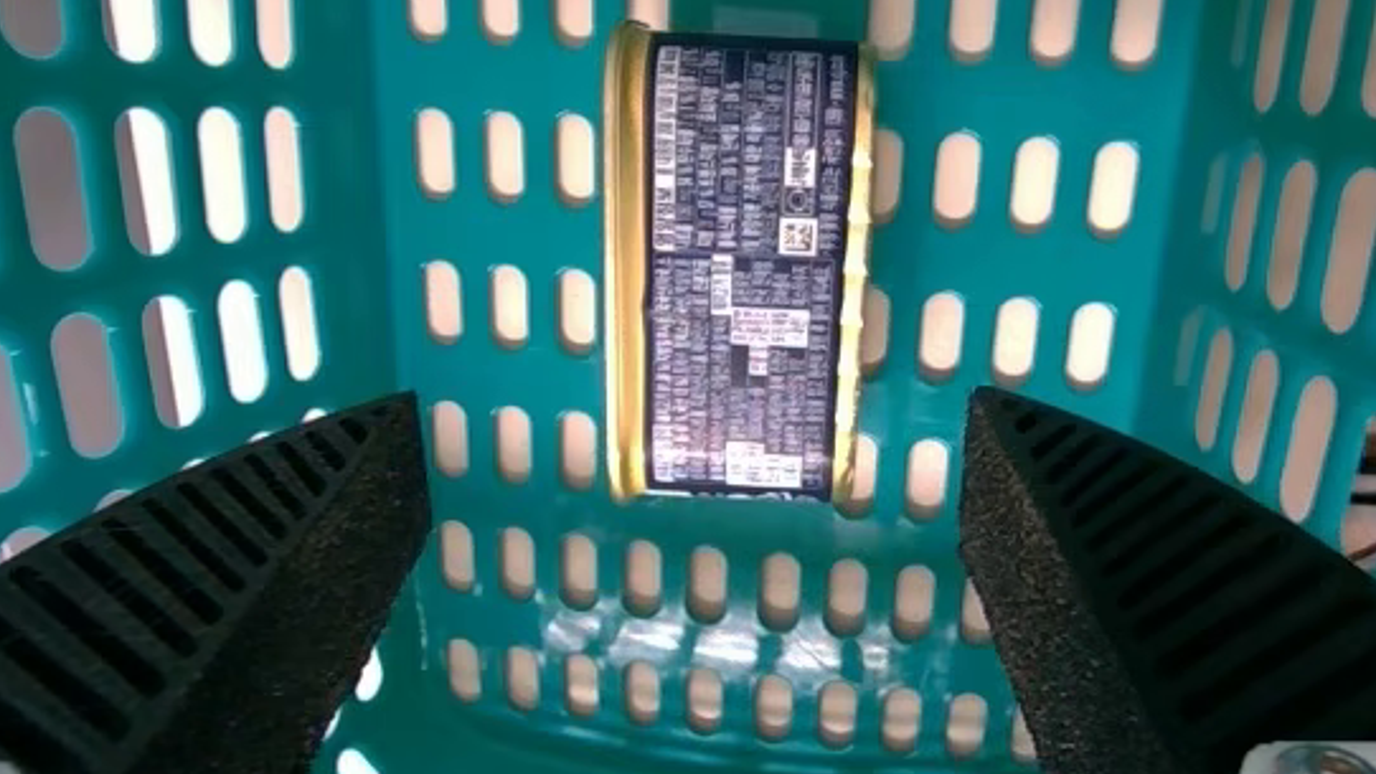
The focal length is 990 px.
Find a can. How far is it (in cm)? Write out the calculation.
Location: (737, 135)
Edges: (740, 36), (740, 493)
Size in the image = 493 - 36 = 457 px
Actual size ≈ 9.0 cm
Distance from the camera = focal length * actual size / size in the image = 990 * 9.0 / 457 = 19.5 cm
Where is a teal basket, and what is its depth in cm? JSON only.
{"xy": [676, 767], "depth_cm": 28.9}
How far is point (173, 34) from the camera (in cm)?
18.1
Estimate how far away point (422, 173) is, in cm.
24.4
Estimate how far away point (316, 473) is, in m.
0.111
